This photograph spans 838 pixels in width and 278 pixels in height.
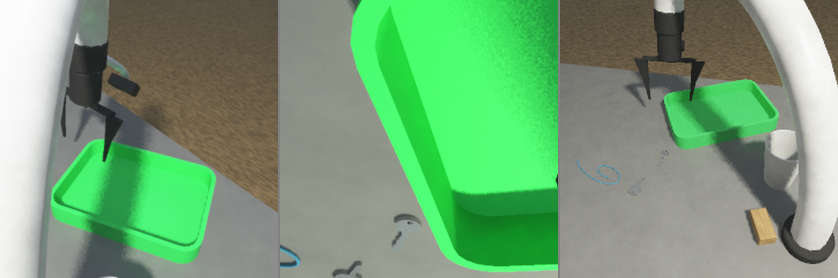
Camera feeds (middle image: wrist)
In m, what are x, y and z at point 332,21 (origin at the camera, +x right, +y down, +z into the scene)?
(-0.036, -0.049, 0.165)

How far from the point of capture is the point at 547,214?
0.253 meters

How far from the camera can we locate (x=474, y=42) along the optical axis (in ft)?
0.535

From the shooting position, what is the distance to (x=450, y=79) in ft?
0.587

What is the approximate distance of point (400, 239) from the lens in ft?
0.974

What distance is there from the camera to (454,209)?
0.243 metres

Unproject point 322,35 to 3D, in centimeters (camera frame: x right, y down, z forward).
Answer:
(-4.2, -4.5, 17.0)

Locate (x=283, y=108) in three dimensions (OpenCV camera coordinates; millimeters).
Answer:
(-71, -16, 206)

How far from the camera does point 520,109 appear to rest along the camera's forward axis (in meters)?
0.189

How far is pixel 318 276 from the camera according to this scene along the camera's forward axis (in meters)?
0.369

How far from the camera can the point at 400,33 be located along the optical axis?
163mm

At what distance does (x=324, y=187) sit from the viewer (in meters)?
0.258
